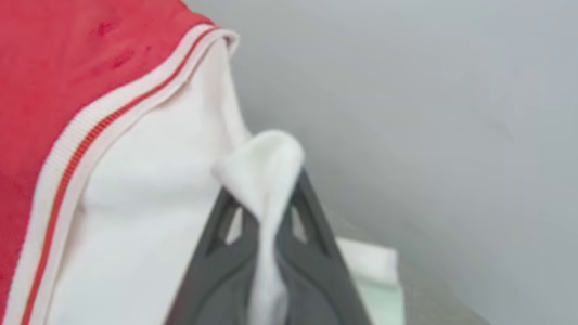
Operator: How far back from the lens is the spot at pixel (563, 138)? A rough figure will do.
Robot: 49 centimeters
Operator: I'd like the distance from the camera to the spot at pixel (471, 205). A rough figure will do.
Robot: 58 centimeters
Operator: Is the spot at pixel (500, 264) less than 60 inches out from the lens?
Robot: yes
